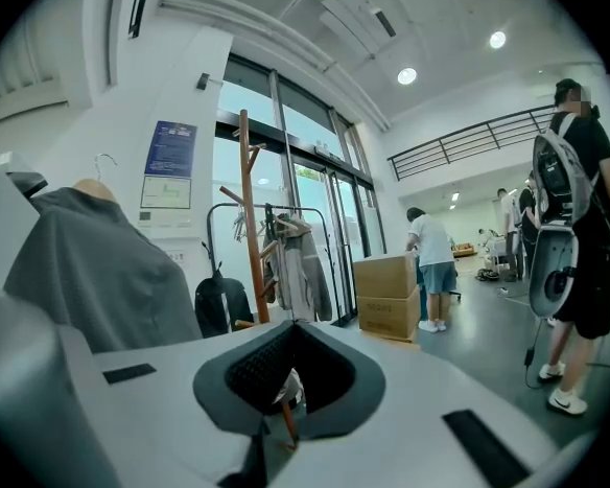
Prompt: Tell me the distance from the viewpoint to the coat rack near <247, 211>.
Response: about 0.466 metres

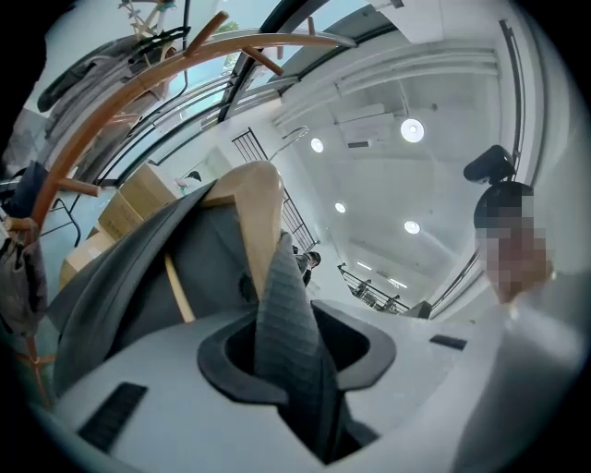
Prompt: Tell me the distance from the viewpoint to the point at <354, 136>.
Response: about 3.443 metres

